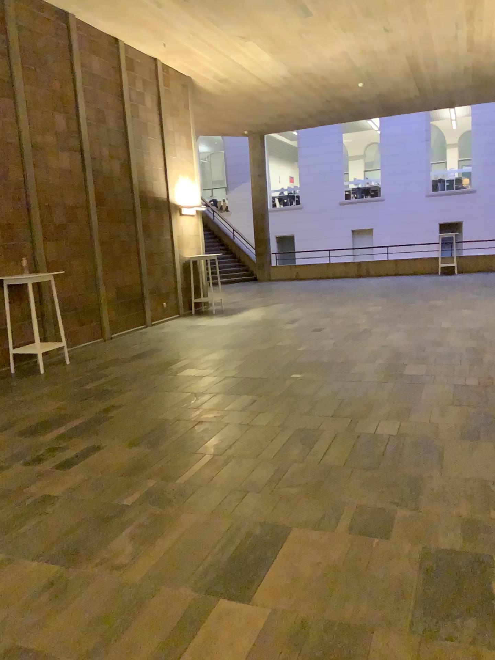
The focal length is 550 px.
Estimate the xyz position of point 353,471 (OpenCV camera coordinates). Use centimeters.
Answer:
(64, 89, 327)

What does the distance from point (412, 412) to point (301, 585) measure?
2259 mm

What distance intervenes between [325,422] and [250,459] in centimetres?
82

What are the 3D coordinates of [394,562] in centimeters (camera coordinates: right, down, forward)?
(64, 103, 236)

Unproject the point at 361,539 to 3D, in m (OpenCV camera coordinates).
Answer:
(0.53, 1.01, 2.55)

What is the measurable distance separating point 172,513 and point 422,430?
188 cm

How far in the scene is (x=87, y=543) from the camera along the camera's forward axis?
2.65 metres

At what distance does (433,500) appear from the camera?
2861 millimetres

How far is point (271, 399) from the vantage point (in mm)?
4793

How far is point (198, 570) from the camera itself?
94.3 inches

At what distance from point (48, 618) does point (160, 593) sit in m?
0.43

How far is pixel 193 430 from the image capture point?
13.6 ft

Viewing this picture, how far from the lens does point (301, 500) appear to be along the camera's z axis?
2.96 m

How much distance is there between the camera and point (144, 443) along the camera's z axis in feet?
13.0

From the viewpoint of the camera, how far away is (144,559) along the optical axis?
2.50 metres

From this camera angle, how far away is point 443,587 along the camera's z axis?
218 centimetres
